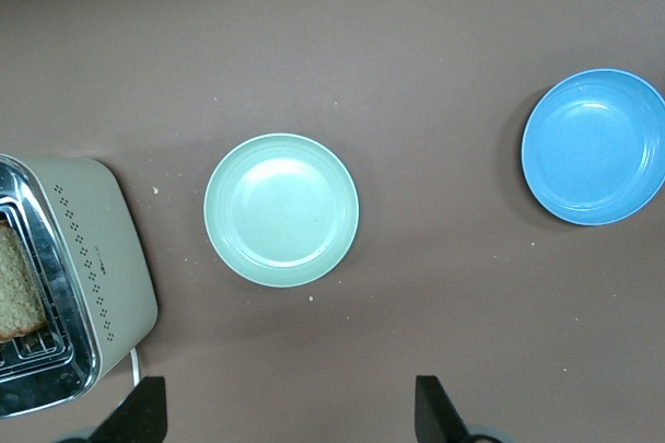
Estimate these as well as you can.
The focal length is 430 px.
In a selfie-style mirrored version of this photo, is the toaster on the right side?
yes
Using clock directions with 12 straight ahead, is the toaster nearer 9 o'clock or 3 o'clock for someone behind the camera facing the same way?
9 o'clock
